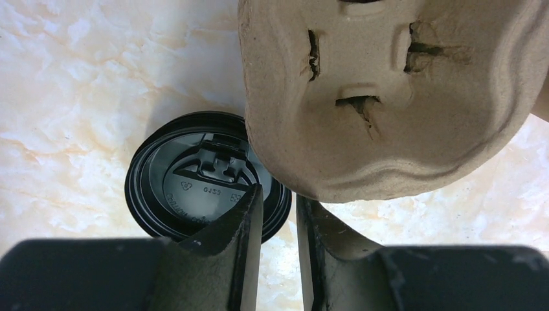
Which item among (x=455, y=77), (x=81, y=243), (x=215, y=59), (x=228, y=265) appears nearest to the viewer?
(x=81, y=243)

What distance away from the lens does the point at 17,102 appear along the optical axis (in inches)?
6.45

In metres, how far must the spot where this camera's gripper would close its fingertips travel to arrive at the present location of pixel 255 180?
0.03

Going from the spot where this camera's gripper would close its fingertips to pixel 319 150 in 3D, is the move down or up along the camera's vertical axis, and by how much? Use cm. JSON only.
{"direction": "up", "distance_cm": 2.1}

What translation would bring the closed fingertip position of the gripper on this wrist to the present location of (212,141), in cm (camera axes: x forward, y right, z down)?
(1.0, -3.8, -2.7)

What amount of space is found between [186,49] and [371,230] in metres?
0.19

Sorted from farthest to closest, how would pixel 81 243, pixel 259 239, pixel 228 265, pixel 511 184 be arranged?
pixel 511 184
pixel 259 239
pixel 228 265
pixel 81 243

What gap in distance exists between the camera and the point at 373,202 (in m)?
0.21

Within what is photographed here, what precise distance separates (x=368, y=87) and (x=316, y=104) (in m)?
0.03

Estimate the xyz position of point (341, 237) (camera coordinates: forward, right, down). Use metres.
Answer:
(0.080, 0.018, 0.024)

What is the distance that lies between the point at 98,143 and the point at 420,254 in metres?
0.20

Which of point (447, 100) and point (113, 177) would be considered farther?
point (113, 177)

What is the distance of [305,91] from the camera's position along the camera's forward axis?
0.13m

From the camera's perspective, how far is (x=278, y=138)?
0.10 m

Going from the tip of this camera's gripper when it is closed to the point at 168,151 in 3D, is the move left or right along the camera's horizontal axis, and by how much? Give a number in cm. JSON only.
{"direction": "left", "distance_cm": 6.3}

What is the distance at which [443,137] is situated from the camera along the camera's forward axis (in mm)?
115

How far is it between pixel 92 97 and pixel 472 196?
0.28m

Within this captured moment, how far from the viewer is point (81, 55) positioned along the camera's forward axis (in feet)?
0.51

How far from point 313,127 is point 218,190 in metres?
0.08

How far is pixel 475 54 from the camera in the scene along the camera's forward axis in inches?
4.03

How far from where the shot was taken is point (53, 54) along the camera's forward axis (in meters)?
0.15

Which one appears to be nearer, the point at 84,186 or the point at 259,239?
the point at 259,239

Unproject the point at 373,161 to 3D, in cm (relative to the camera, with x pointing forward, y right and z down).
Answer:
(11.1, 3.7, 0.2)

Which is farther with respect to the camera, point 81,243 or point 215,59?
point 215,59

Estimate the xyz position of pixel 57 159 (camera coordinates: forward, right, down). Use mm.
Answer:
(181, -145, 2)

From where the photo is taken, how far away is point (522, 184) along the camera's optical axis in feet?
0.70

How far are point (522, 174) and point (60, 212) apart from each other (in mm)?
344
